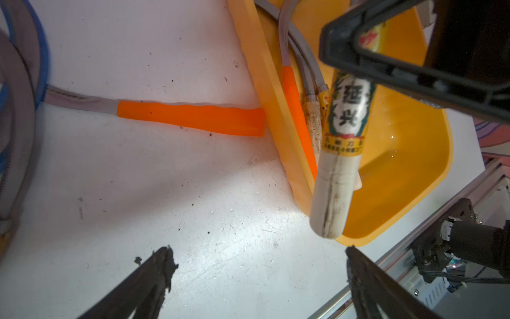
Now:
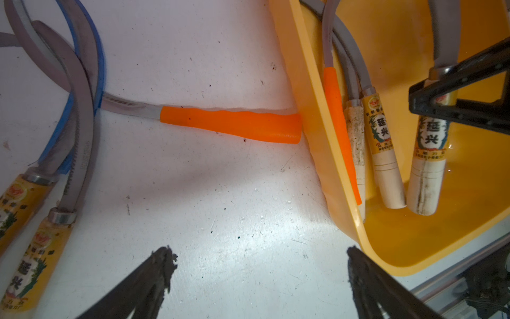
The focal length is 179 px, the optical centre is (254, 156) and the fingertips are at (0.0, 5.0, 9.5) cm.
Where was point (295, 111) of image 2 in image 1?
[258, 106]
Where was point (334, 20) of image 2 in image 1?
[289, 25]
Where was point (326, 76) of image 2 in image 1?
[284, 74]
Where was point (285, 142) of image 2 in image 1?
[250, 135]
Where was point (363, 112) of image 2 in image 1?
[319, 106]
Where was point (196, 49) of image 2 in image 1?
[156, 44]
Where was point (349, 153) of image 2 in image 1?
[309, 143]
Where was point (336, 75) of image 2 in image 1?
[293, 74]
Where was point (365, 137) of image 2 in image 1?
[322, 128]
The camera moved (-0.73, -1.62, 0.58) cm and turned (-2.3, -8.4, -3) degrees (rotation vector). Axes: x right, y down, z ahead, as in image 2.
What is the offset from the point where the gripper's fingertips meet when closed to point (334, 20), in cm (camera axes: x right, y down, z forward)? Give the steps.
Same point in image 1: (289, 25)
Lens distortion: small, but non-square pixels can throw off triangulation
Depth by eye ≈ 21.0 cm
Right of the camera ≈ 9.4 cm
Down from the camera ≈ -15.0 cm
Offset = (right, down, depth) − fingertips = (9.4, -15.0, 21.0) − (0.0, 5.0, 9.5) = (9.4, -20.0, 11.5) cm
Between the fingers? no
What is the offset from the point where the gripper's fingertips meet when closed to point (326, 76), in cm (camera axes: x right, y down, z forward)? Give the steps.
Same point in image 1: (284, 74)
Lens distortion: small
Corrected for the turn = (284, 74) rotated by (2.3, 8.4, 3) degrees = (318, 64)
Disparity in y = 64 − 76 = -12 px
Pixels from centre = 64 − 156 = -92 px
Depth = (focal length × move down − pixels from centre × move ahead) ÷ disparity = (179 × (-1.62) − (-92) × 0.58) ÷ (-12) = (-289.98 − (-53.36)) ÷ (-12) = -236.62 ÷ (-12) = 19.7 cm
Right of the camera ≈ 7.9 cm
Down from the camera ≈ -8.4 cm
Offset = (right, down, depth) − fingertips = (7.9, -8.4, 19.7) − (0.0, 5.0, 9.5) = (7.9, -13.4, 10.2) cm
Between the fingers? no
